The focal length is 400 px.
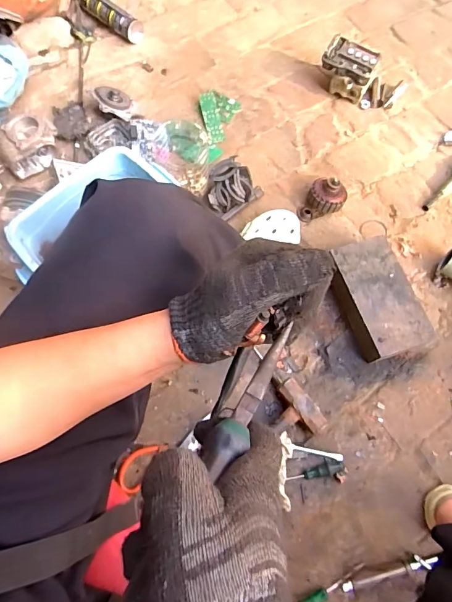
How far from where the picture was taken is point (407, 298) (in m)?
0.737

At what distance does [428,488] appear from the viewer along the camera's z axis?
675 mm

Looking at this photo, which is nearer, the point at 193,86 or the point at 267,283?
the point at 267,283

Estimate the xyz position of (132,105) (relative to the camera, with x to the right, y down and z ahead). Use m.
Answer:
(-0.217, -0.454, 0.932)

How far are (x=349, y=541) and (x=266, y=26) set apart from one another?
3.862ft

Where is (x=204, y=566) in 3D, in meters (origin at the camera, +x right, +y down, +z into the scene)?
(-0.008, 0.096, 0.145)

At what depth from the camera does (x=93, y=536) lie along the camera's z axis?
40.9cm

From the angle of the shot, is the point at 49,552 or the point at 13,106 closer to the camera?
the point at 49,552

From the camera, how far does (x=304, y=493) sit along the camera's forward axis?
0.671 m

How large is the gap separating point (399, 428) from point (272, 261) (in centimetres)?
60.0

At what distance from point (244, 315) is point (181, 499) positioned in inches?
4.56

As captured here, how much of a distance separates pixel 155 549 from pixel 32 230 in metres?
0.679

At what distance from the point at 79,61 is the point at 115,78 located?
0.341ft

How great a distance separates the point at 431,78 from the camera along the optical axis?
3.140 ft

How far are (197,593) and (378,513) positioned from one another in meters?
0.651

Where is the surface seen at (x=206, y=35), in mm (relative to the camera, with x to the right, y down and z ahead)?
(-51, -695, 1052)

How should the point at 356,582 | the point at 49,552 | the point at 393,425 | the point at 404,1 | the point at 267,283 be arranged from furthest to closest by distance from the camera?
the point at 404,1 → the point at 393,425 → the point at 356,582 → the point at 49,552 → the point at 267,283

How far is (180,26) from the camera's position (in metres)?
1.053

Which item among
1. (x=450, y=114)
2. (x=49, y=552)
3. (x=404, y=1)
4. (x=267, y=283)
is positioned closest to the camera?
(x=267, y=283)

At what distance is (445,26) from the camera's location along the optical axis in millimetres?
1006

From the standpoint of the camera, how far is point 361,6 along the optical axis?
104.1 cm

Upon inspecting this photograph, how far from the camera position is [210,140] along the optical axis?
92.6 cm

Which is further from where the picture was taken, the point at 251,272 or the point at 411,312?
the point at 411,312
